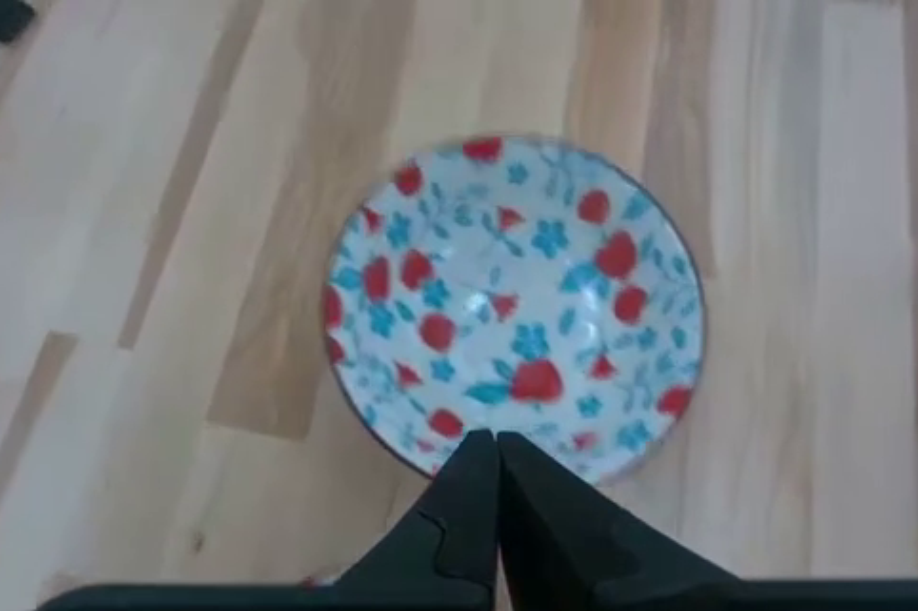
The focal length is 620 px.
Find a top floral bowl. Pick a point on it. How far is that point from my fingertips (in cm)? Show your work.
Where the fingertips would meet: at (497, 454), depth ≈ 10.9 cm
Top floral bowl: at (515, 297), depth ≈ 24.2 cm
Forward = object depth − fingertip depth = 24.2 − 10.9 = 13.3 cm
Right of the fingertips ≈ 2.0 cm
Down from the fingertips ≈ -3.8 cm
Distance = √(forward² + right² + down²) = √(13.3² + 2.0² + (-3.8)²) = 14.0 cm
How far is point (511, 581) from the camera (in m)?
0.09
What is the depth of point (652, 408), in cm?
19.3
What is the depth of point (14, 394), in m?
0.28
